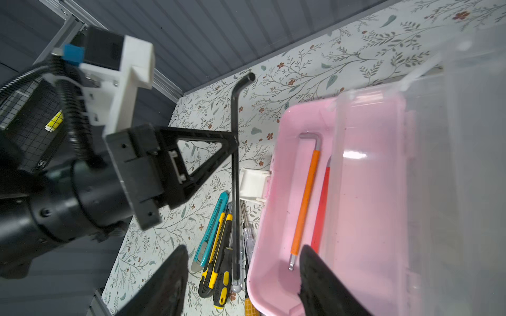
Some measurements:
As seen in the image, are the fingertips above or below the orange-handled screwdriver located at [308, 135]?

Below

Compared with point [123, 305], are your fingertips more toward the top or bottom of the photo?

Top

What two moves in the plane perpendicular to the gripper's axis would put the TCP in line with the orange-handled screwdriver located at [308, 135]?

Right: 0.124 meters; down: 0.032 meters

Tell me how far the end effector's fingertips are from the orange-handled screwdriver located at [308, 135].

Around 0.277 meters

